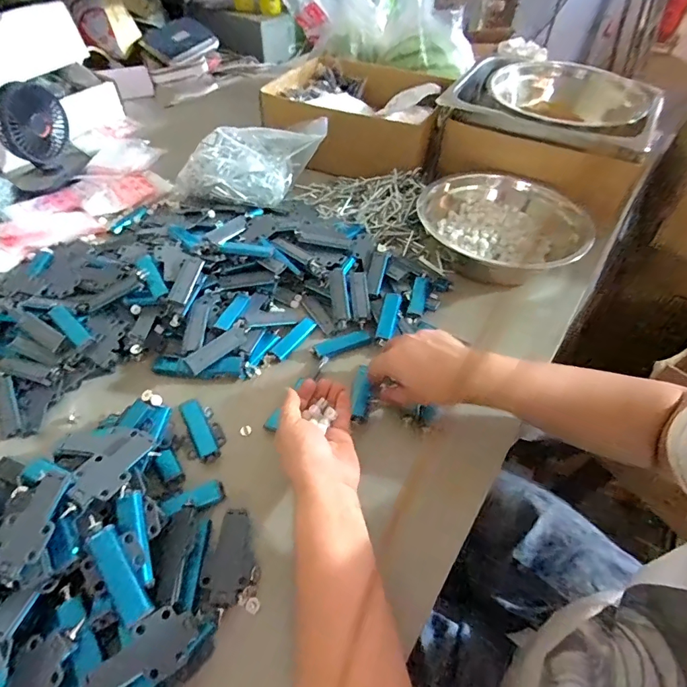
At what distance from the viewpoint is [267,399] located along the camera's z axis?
504 mm

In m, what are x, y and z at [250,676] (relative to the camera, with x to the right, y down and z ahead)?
(-0.078, 0.279, 0.359)

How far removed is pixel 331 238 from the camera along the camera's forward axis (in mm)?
621

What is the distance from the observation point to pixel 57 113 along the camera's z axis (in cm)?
74.5

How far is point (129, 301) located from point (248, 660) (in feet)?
1.33

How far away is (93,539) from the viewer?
343 mm

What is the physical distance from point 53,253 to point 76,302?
17.1 cm

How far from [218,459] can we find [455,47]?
2.975 ft

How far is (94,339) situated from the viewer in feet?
1.66

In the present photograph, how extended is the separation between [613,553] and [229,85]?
126.2 centimetres

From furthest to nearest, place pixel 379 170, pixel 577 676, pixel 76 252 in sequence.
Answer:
pixel 379 170
pixel 76 252
pixel 577 676

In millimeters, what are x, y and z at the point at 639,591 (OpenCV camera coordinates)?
(212, 178, 307)

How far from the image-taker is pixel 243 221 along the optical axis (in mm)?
638

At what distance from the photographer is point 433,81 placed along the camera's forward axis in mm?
877

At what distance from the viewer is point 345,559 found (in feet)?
1.09

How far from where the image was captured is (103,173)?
77.6cm

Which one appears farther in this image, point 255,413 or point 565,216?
point 565,216

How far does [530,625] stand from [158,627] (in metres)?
0.41

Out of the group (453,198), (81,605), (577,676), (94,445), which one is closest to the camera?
(577,676)

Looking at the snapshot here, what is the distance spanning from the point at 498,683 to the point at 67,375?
587 millimetres

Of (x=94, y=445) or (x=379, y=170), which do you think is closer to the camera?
(x=94, y=445)

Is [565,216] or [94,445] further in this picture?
[565,216]

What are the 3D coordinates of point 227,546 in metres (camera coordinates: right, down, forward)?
(-0.105, 0.184, 0.389)
